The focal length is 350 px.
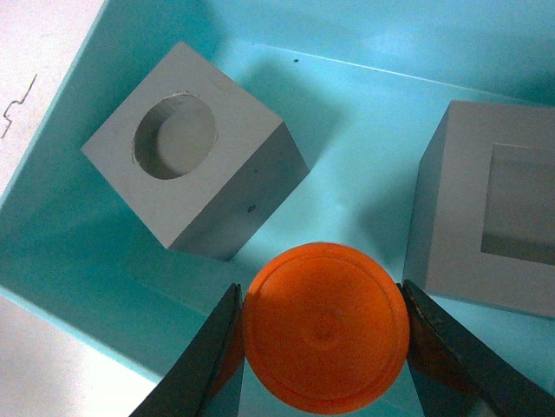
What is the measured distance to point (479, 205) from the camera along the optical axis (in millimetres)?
148

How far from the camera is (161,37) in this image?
0.777 feet

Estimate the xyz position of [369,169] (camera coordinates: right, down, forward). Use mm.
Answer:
(65, -30, 244)

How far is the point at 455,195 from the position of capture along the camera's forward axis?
5.95 inches

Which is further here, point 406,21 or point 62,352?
point 62,352

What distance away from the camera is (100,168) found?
0.197 m

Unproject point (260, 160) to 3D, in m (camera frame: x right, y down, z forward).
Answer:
(-0.010, -0.028, 0.185)

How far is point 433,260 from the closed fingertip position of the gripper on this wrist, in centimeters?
7.5

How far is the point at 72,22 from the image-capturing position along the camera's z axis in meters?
0.355

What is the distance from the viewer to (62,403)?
0.256 m

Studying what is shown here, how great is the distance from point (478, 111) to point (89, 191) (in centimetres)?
22.7

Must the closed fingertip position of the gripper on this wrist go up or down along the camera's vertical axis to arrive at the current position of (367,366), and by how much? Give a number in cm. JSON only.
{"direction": "down", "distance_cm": 1.7}

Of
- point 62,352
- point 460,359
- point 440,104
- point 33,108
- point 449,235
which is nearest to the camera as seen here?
point 460,359

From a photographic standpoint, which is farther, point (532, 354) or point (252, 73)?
point (252, 73)

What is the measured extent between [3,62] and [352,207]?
39.6 cm

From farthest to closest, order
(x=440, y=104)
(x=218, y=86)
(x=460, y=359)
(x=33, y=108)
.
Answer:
(x=33, y=108) → (x=440, y=104) → (x=218, y=86) → (x=460, y=359)

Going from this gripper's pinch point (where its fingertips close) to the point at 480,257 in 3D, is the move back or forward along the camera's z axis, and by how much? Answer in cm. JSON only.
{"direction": "forward", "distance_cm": 4.3}

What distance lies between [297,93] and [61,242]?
19.7 cm

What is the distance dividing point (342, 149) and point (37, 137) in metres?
0.189

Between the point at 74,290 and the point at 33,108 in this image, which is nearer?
the point at 74,290

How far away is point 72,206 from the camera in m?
0.215

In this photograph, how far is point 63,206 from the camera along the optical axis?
209 millimetres

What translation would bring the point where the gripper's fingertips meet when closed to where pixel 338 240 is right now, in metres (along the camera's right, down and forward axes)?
(0.033, -0.004, 0.136)

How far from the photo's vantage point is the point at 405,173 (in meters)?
0.237

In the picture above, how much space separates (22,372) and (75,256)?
125 mm

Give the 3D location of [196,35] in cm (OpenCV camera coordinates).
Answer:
(-6.4, -13.8, 26.6)

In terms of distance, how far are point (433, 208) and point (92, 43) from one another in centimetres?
20.4
